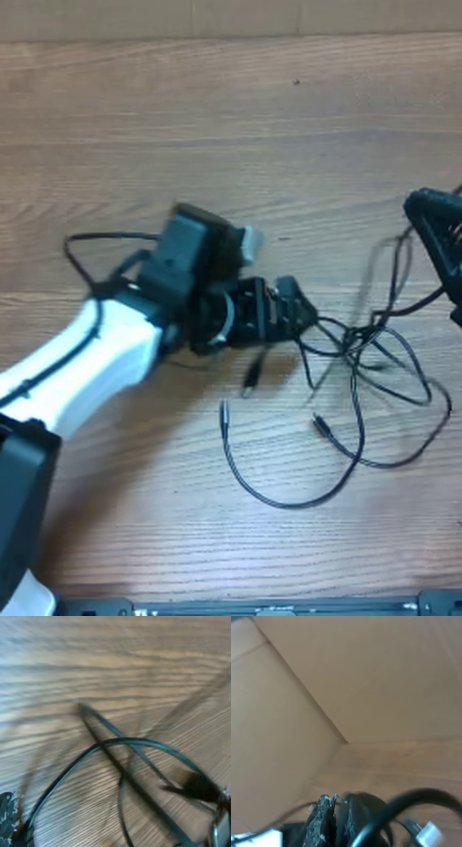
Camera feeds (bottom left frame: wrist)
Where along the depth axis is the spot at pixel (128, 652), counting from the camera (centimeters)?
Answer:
17 centimeters, roughly.
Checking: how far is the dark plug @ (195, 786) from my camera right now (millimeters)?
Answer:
287 millimeters.
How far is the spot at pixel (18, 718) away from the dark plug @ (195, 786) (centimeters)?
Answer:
Roughly 25 centimeters.
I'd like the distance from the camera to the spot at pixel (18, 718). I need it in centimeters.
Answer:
The depth is 12 centimeters.
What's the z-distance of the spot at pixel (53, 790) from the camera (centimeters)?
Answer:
Approximately 15 centimeters.
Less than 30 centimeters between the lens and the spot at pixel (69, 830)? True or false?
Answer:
True
